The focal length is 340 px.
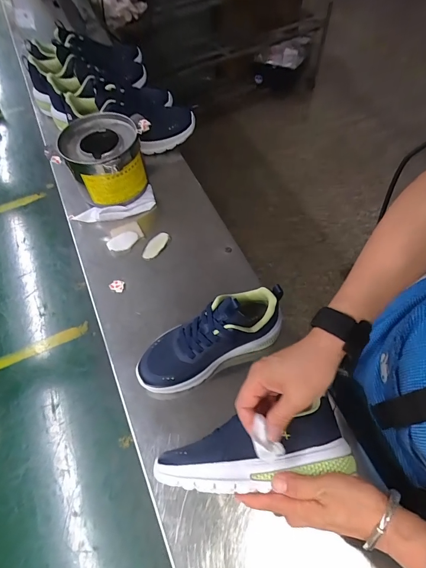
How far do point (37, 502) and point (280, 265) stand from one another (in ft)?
3.77

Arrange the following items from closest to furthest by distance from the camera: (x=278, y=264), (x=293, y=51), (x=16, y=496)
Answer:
(x=16, y=496), (x=278, y=264), (x=293, y=51)

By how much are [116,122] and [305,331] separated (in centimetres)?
93.7

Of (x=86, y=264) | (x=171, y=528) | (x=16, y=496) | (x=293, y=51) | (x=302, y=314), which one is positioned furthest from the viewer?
(x=293, y=51)

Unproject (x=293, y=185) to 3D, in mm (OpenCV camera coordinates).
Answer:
(402, -494, 1693)

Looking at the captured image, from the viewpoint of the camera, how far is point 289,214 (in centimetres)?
156.9

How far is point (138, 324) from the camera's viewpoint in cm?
53.2

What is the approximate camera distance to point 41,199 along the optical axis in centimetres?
71.7

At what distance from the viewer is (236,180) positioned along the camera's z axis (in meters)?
1.62

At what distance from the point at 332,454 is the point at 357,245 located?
3.949 feet

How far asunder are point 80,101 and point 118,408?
593 mm

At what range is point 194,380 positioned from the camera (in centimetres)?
46.0

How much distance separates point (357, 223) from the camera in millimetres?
1464

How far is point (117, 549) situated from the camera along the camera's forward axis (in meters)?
0.41

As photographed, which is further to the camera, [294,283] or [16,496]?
[294,283]

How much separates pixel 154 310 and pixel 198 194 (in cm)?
26.0

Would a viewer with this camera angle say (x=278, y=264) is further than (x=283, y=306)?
Yes

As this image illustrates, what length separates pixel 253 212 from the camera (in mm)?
1510

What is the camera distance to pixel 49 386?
51.5 centimetres

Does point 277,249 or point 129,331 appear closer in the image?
point 129,331

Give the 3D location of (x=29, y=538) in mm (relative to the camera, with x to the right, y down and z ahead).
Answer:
(-228, 316, 420)

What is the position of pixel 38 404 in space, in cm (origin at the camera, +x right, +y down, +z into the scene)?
(-25.9, 18.0, 50.3)

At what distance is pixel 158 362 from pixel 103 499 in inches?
7.47
